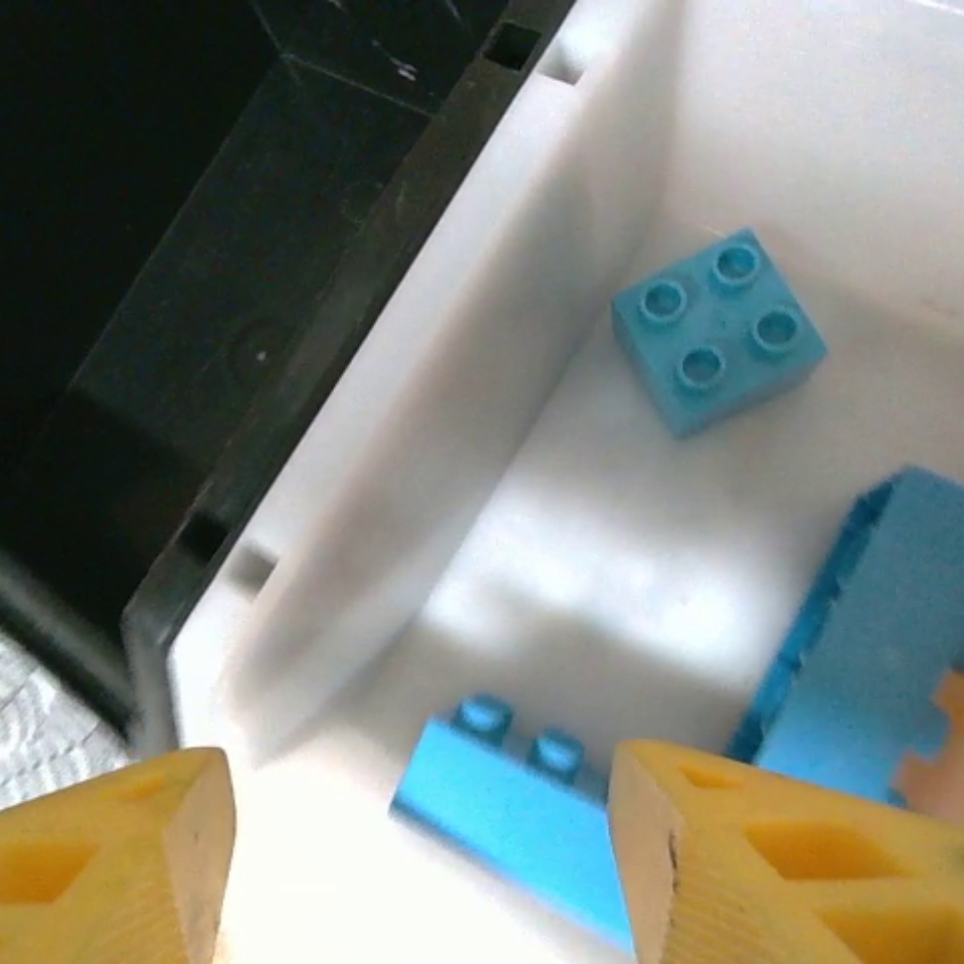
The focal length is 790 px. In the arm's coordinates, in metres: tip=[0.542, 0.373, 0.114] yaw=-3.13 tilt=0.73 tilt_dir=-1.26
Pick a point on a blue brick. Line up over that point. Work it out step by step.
Blue brick: pixel (924, 547)
Where the gripper would land: (493, 746)
Error right in the picture ~ 0.076 m
Error up in the picture ~ 0.032 m
Picture right, in the arm's axes = (cos(yaw), sin(yaw)) = (cos(-3.13), sin(-3.13)) = (-1.000, -0.012)
Picture up, in the arm's axes = (-sin(yaw), cos(yaw)) = (0.012, -1.000)
Move = error right * picture right + error up * picture up = 0.076 * (-1.000, -0.012) + 0.032 * (0.012, -1.000) = (-0.076, -0.033) m
New position = tip + move = (0.542, 0.373) + (-0.076, -0.033) = (0.466, 0.340) m
Length of the move = sqrt((-0.076)**2 + (-0.033)**2) = 0.083 m
Lined up before moving (within 0.02 m)? 0.083 >= 0.02, so no
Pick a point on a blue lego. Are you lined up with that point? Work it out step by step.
Blue lego: pixel (715, 332)
Where the gripper would land: (493, 746)
Error right in the picture ~ 0.049 m
Error up in the picture ~ 0.080 m
Picture right, in the arm's axes = (cos(yaw), sin(yaw)) = (cos(-3.13), sin(-3.13)) = (-1.000, -0.012)
Picture up, in the arm's axes = (-sin(yaw), cos(yaw)) = (0.012, -1.000)
Move = error right * picture right + error up * picture up = 0.049 * (-1.000, -0.012) + 0.080 * (0.012, -1.000) = (-0.048, -0.081) m
New position = tip + move = (0.542, 0.373) + (-0.048, -0.081) = (0.494, 0.292) m
Length of the move = sqrt((-0.048)**2 + (-0.081)**2) = 0.094 m
Lined up (within 0.02 m)? 0.094 >= 0.02, so no
